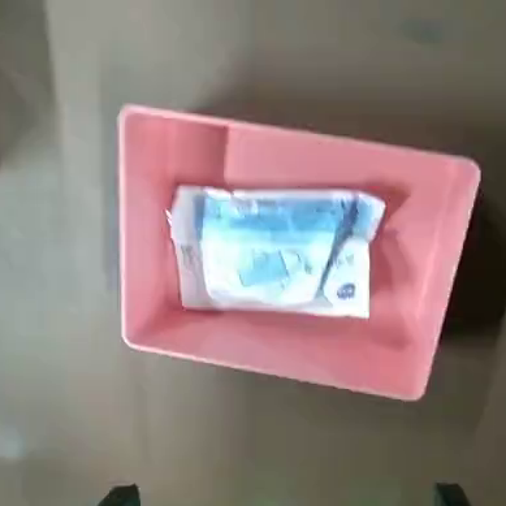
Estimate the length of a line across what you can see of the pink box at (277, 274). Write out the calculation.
Actual span: about 25.6 cm
Endpoints: (261, 373), (302, 132)
Apparent span = sqrt((302 - 261)^2 + (373 - 132)^2) = 244 px
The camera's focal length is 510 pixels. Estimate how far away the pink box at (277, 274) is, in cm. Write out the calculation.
Depth = focal length * actual span / apparent span = 510 * 25.6 / 244 = 53.5 cm
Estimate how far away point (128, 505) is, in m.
0.129
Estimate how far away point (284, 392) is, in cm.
65.4
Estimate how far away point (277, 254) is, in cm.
55.5
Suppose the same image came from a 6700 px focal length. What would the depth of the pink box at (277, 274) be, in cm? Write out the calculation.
Depth = focal length * actual span / apparent span = 6700 * 25.6 / 244 = 703.0 cm
